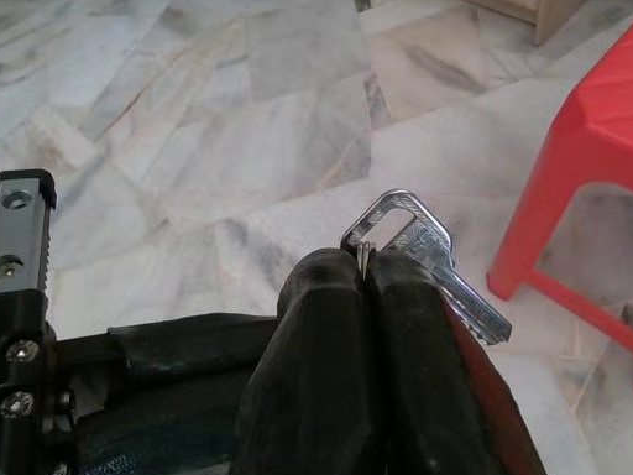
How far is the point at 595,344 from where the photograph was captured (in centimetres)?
80.0

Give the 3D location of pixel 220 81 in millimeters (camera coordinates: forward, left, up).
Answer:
(1339, 257, 419)

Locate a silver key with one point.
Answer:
(434, 264)

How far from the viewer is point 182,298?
3.415 ft

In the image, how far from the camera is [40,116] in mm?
1475

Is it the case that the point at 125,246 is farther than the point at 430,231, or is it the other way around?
the point at 125,246

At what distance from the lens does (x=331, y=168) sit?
3.598ft

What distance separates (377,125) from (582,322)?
58.9 cm

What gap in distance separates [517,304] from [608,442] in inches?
9.67

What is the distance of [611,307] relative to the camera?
2.699 ft

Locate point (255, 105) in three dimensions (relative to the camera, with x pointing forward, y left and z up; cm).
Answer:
(125.8, 15.4, 33.1)

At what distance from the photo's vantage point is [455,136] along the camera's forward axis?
3.458ft

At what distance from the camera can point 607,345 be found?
0.794m

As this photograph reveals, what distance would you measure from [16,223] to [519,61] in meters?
1.188

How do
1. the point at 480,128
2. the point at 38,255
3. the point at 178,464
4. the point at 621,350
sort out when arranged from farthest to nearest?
the point at 480,128 → the point at 621,350 → the point at 38,255 → the point at 178,464

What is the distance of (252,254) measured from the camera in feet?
3.424

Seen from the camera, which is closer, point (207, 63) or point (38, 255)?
point (38, 255)

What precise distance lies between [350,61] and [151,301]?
29.27 inches
